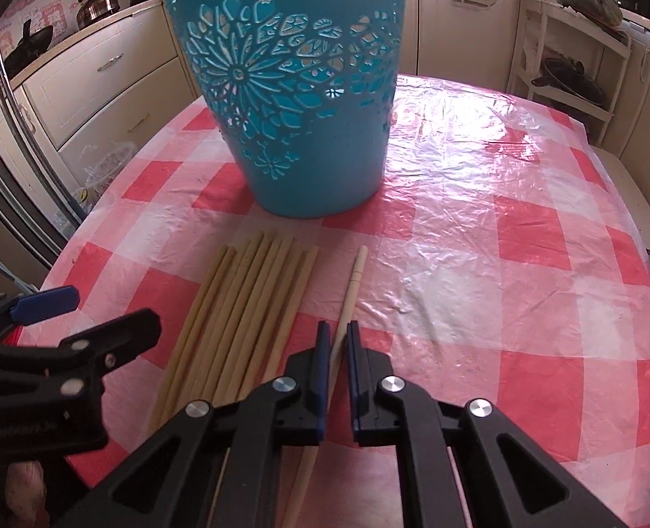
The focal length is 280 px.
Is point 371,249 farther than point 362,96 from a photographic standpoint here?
Yes

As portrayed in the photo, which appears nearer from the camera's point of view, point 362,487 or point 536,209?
point 362,487

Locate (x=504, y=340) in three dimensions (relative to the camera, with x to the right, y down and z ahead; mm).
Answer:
(86, 38, 112)

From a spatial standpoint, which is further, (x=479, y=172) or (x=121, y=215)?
(x=121, y=215)

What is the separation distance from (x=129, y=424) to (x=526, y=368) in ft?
0.682

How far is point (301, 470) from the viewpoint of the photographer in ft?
0.309

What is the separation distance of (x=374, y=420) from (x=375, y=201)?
0.449 ft

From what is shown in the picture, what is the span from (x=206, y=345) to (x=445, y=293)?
0.413ft

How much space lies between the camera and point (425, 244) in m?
0.150

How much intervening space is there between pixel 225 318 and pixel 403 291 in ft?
0.306

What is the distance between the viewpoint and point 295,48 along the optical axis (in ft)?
0.264

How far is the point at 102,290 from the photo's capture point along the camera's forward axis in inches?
6.32

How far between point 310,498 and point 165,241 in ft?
0.598

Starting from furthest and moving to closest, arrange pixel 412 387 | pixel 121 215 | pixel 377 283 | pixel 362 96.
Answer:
pixel 121 215 > pixel 377 283 > pixel 362 96 > pixel 412 387

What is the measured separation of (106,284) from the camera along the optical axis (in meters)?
0.163

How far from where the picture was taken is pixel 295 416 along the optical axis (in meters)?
0.068

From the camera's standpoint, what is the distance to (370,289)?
0.140m

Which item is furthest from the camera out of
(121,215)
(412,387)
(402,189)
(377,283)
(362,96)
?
(121,215)

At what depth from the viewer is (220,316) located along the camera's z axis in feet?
0.461

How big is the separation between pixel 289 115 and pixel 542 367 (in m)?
0.168

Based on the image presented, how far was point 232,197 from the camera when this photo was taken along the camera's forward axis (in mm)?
194

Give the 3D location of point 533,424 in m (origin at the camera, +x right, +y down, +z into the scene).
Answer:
(0.093, 0.074, 0.084)

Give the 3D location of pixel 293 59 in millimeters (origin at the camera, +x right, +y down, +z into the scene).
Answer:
(-13, -77, 85)
